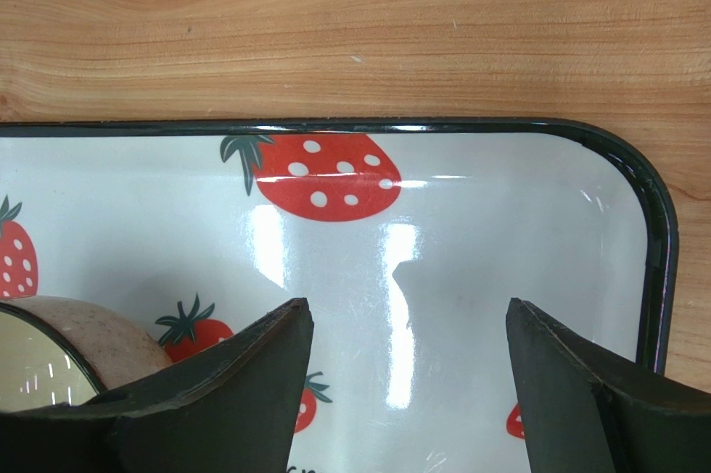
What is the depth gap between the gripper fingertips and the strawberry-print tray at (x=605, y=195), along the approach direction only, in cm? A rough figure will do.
4 centimeters

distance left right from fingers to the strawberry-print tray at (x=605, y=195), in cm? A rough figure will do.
Right 7 centimeters

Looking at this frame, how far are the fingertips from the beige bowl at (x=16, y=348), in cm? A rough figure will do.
18 centimeters

